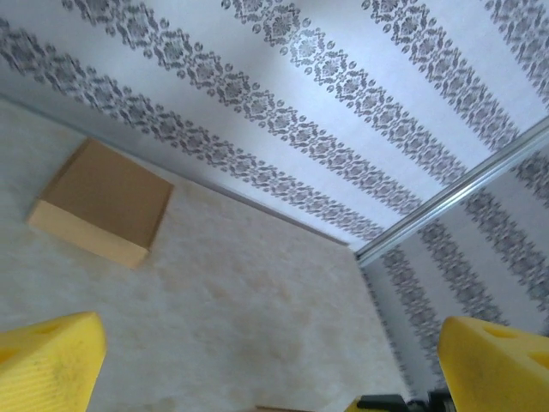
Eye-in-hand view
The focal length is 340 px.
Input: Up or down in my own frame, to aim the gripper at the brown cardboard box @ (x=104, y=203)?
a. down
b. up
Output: a. down
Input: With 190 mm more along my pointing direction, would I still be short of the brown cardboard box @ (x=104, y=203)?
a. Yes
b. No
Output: a. Yes
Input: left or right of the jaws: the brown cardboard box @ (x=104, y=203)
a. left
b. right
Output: a. left
